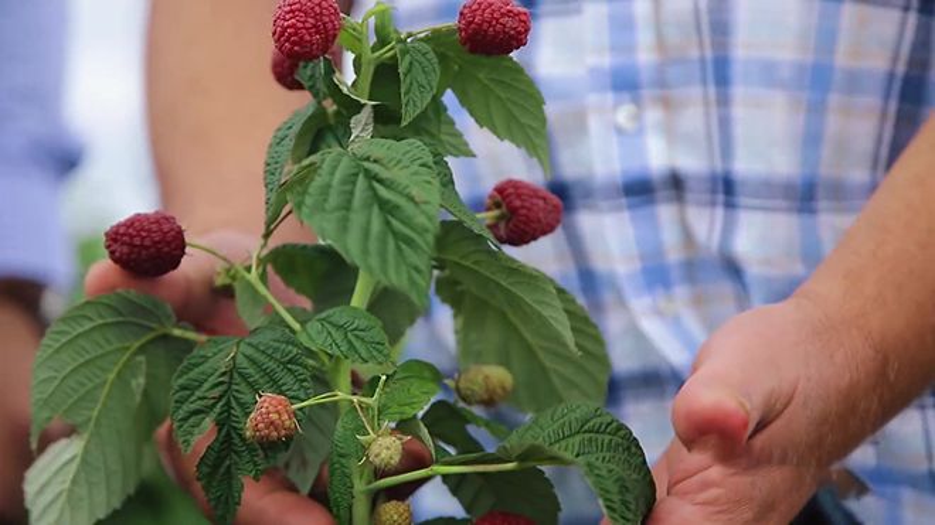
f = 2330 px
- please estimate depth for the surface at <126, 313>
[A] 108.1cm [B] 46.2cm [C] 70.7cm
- C
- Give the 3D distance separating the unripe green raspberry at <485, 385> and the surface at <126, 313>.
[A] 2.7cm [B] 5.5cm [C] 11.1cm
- C
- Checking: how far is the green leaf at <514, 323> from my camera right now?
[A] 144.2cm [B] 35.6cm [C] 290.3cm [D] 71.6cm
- D
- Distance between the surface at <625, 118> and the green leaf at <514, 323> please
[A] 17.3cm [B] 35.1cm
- A
